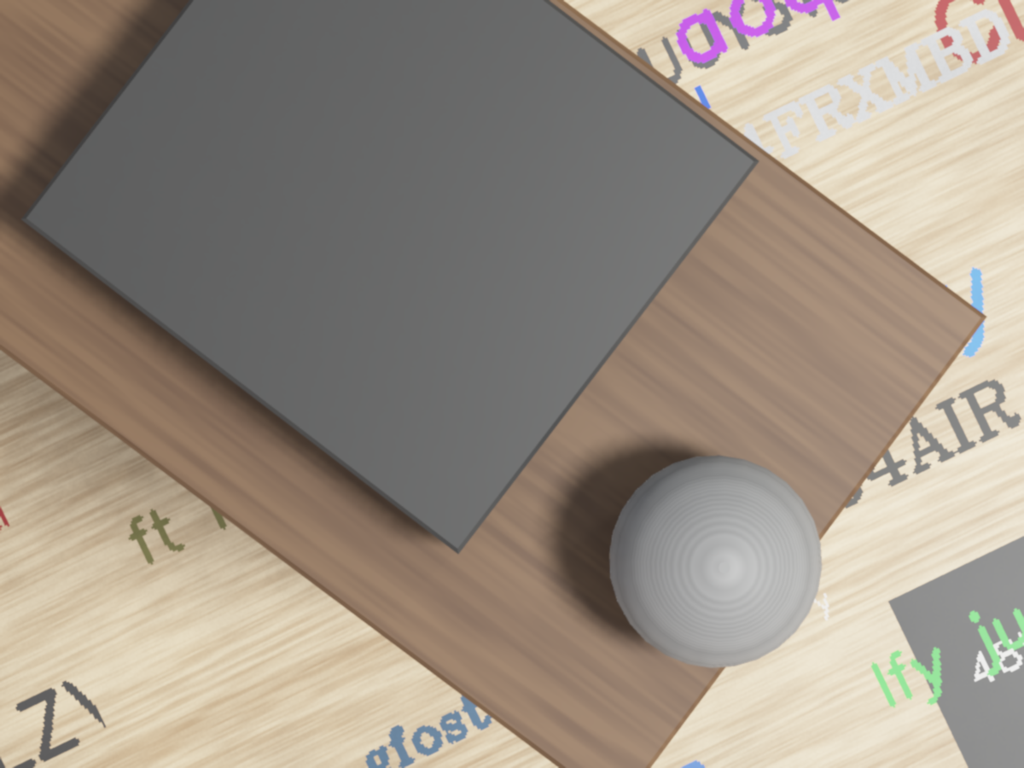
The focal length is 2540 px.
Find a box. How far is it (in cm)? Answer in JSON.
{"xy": [395, 222], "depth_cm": 47.2}
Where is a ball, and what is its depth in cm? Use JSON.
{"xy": [715, 561], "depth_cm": 45.7}
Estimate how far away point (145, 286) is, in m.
0.47
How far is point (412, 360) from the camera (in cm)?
47.1
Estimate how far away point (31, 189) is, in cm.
49.7
